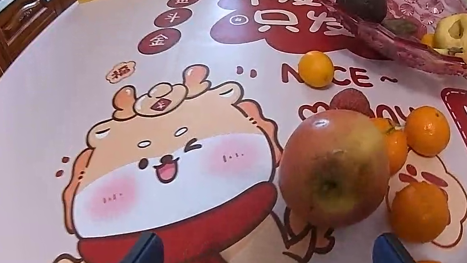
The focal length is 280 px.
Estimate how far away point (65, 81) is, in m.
0.27
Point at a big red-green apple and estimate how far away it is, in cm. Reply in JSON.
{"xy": [333, 170], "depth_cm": 13.4}
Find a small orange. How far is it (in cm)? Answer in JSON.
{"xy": [315, 69], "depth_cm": 23.5}
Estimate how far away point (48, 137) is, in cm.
21.8
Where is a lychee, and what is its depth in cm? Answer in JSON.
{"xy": [352, 102], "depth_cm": 20.9}
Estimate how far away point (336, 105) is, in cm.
21.3
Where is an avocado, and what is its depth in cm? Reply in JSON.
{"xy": [361, 1], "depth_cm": 23.8}
